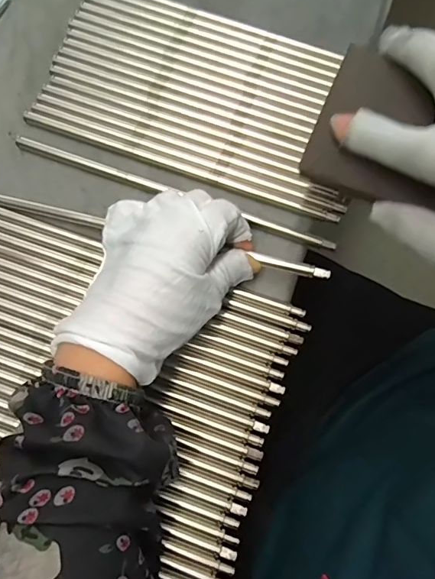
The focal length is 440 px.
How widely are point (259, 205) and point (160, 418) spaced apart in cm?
15.1

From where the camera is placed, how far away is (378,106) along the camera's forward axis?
23.1 cm

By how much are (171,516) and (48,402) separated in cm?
10.9

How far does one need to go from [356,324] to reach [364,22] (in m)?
0.253

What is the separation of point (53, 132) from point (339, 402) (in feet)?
1.099

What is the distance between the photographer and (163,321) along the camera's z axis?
0.733 feet

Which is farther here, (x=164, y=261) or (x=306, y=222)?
(x=306, y=222)

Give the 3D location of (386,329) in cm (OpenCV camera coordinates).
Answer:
(15.7, 3.7, 41.6)

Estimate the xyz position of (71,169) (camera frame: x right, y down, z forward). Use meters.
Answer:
(-0.101, -0.082, 0.303)

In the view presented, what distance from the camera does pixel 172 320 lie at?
22.6cm

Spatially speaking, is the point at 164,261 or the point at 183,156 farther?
the point at 183,156

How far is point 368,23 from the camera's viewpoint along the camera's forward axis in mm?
337

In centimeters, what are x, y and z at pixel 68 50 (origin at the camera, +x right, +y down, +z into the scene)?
(-10.9, -17.5, 32.0)

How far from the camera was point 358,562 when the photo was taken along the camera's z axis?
19.8 centimetres

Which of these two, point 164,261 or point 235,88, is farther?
point 235,88

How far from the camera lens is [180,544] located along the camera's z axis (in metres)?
0.254

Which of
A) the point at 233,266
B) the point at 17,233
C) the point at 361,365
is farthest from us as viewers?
the point at 361,365

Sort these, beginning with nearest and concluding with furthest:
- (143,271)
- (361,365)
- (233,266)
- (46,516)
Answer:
(46,516)
(143,271)
(233,266)
(361,365)

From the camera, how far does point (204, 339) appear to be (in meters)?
0.276

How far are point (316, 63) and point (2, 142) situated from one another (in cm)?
22.8

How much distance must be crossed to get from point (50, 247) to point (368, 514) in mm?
240

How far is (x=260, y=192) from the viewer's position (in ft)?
0.979

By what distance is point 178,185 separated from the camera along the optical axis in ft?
0.989
